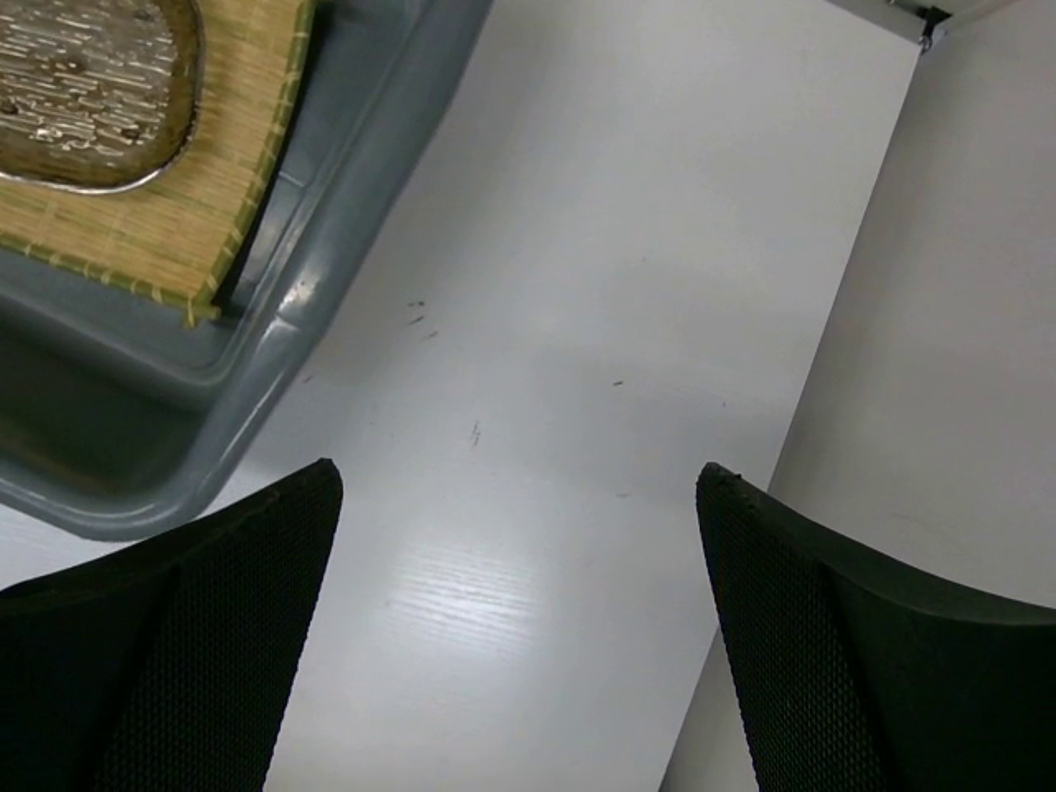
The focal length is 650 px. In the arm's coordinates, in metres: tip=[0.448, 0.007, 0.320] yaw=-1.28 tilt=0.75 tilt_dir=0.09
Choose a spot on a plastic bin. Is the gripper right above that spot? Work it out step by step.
Plastic bin: pixel (134, 411)
Going straight down, the gripper lands at: (453, 358)
Offset right in the picture ~ -0.189 m
Offset up in the picture ~ -0.026 m
Picture right, in the arm's axes = (cos(yaw), sin(yaw)) = (cos(-1.28), sin(-1.28)) = (0.287, -0.958)
Picture up, in the arm's axes = (-sin(yaw), cos(yaw)) = (0.958, 0.287)
Move = offset right * picture right + offset up * picture up = -0.189 * (0.287, -0.958) + (-0.026) * (0.958, 0.287) = (-0.079, 0.174) m
New position = tip + move = (0.448, 0.007) + (-0.079, 0.174) = (0.369, 0.181) m
Distance to move = sqrt((-0.079)**2 + 0.174**2) = 0.191 m
Lined up (within 0.02 m)? 0.191 >= 0.02, so no
